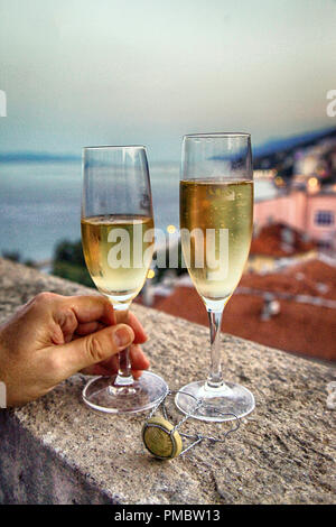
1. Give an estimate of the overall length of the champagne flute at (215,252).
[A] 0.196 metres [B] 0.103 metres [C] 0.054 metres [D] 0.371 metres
[A] 0.196 metres
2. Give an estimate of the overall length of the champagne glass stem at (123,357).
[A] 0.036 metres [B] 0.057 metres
[B] 0.057 metres
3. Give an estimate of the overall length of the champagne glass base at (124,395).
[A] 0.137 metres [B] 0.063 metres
[B] 0.063 metres
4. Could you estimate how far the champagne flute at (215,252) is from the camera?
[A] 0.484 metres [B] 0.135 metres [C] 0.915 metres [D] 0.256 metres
[A] 0.484 metres
